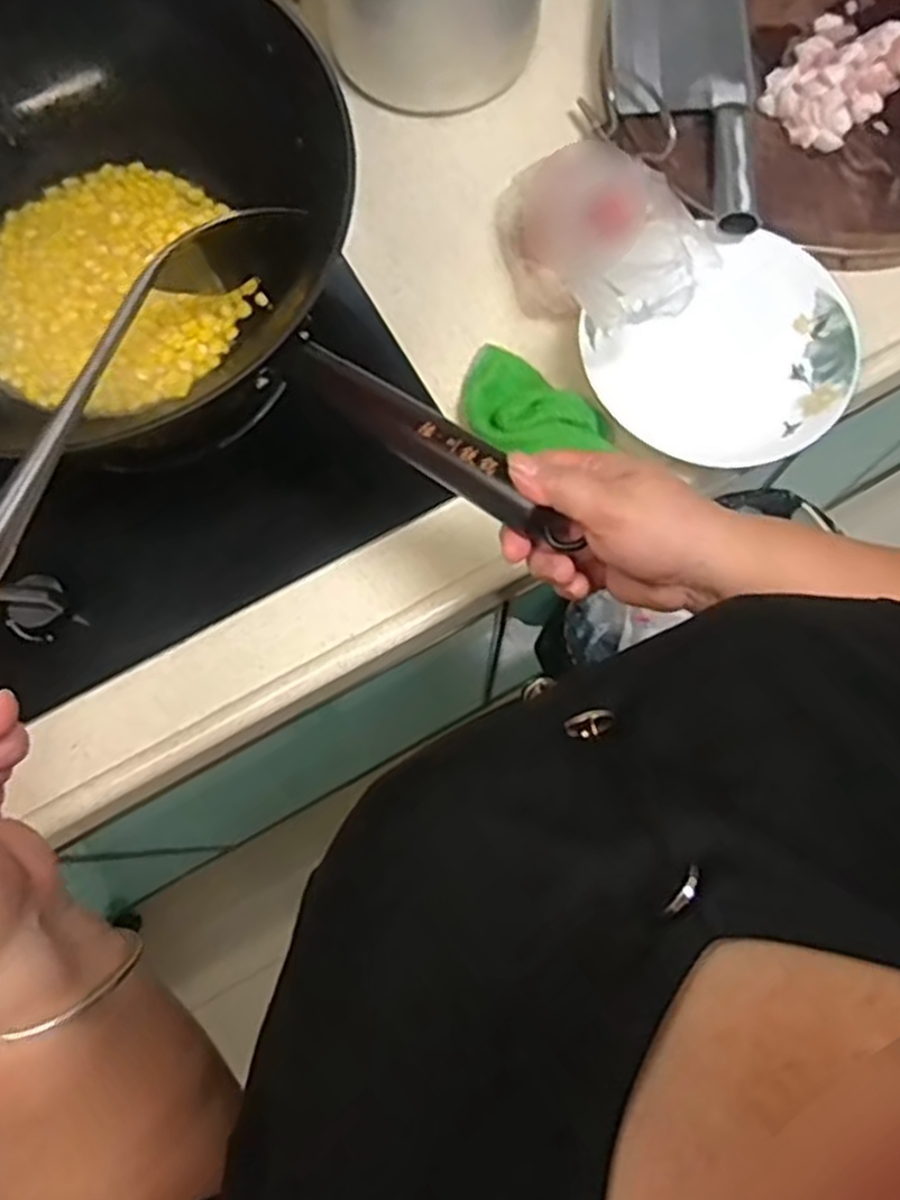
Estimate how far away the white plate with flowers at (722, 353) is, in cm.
64.5
